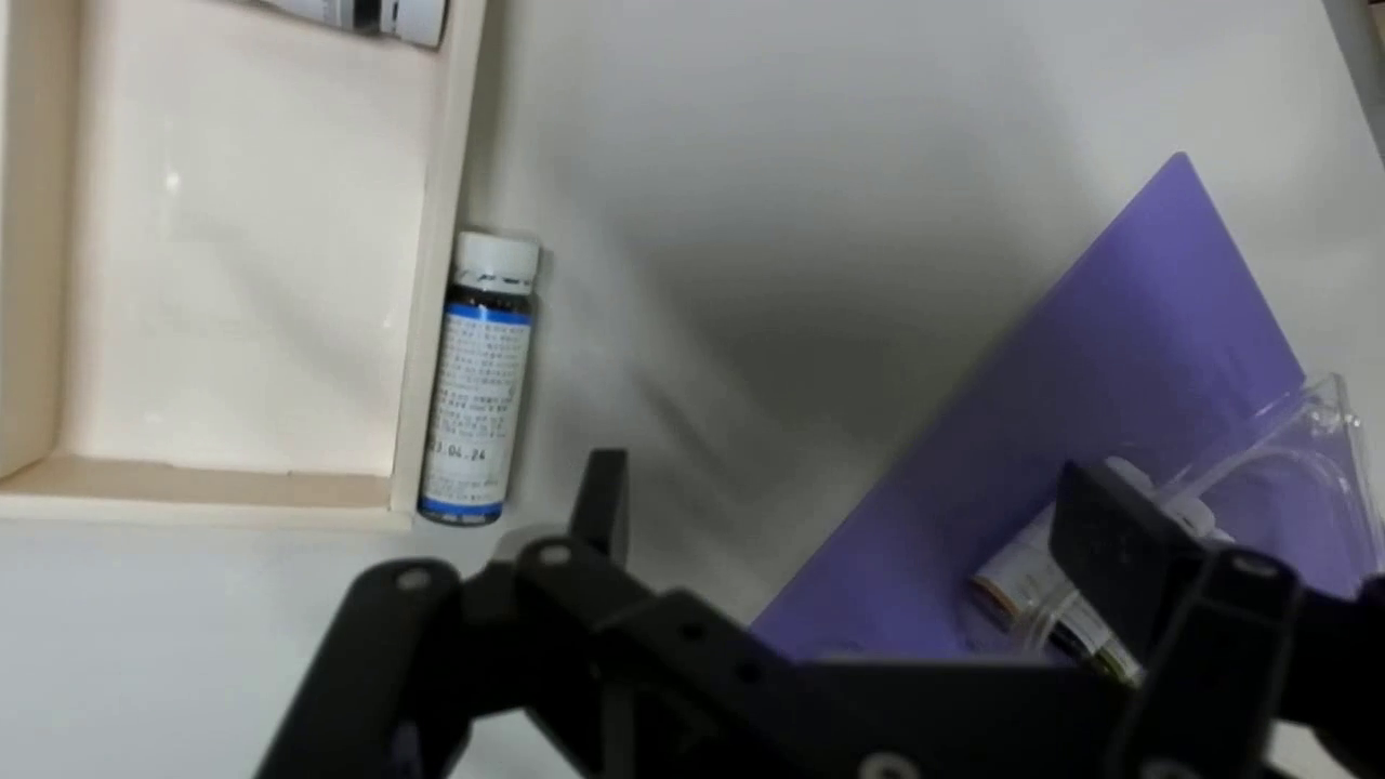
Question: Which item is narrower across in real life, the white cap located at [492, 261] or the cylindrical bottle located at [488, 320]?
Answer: The white cap

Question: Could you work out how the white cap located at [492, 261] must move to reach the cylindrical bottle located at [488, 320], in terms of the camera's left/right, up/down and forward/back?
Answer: 0.1cm to the left, 1.6cm down, 0.1cm forward

